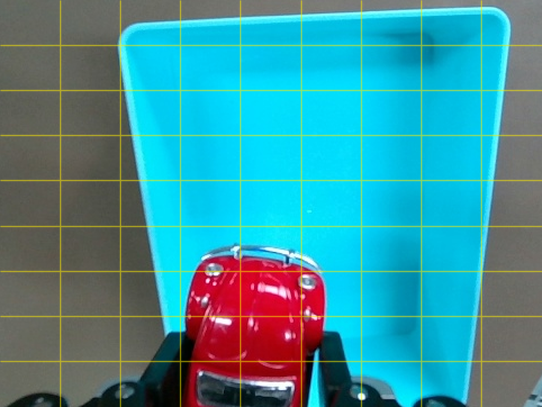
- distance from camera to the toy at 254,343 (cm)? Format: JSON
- {"answer_cm": 13.0}
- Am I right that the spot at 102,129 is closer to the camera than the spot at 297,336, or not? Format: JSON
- {"answer": false}
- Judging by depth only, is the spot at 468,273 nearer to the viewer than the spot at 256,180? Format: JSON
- {"answer": true}
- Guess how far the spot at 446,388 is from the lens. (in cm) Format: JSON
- {"answer_cm": 38.3}
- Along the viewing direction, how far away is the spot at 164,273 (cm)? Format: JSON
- {"answer_cm": 31.9}
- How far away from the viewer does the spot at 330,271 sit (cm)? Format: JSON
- {"answer_cm": 43.0}
